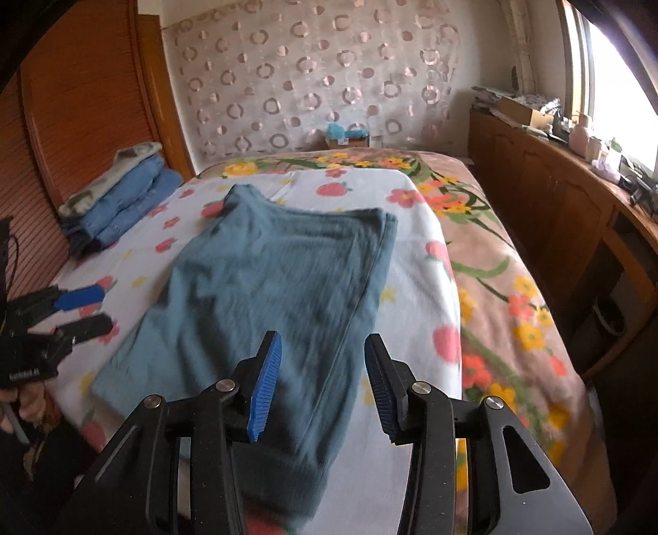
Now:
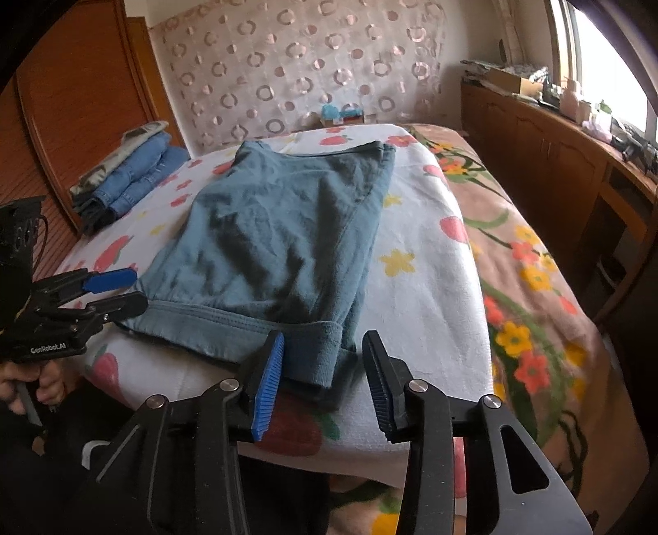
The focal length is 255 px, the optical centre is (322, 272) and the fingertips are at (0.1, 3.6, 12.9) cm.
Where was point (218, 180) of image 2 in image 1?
[203, 235]
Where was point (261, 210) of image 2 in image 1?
[242, 296]
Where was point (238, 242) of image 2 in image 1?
[216, 340]
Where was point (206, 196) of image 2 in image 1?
[187, 263]
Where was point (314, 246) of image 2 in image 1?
[299, 363]
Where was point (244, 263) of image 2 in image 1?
[223, 368]
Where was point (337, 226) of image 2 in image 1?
[328, 349]
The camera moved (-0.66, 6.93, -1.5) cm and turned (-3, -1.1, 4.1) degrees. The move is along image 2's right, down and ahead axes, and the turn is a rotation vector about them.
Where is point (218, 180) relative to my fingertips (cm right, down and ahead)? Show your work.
Match in image 1: (203, 235)
Lens distortion: too large to triangulate
Depth ≈ 25.9 cm
Right of the camera ≈ -11.8 cm
Down from the camera ≈ -10.6 cm
Offset = (right, down, depth) − fingertips = (-11.8, -10.6, 25.9) − (0.1, 3.6, 12.9) = (-11.9, -14.2, 13.0) cm
Is that point where the fingertips would close? no
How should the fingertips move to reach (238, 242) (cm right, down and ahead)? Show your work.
Match in image 1: (216, 340)
Lens distortion: too large to triangulate
Depth ≈ 19.1 cm
Right of the camera ≈ -6.6 cm
Down from the camera ≈ -2.4 cm
Offset = (right, down, depth) − fingertips = (-6.6, -2.4, 19.1) − (0.1, 3.6, 12.9) = (-6.7, -6.0, 6.2) cm
Is that point where the fingertips would close? no
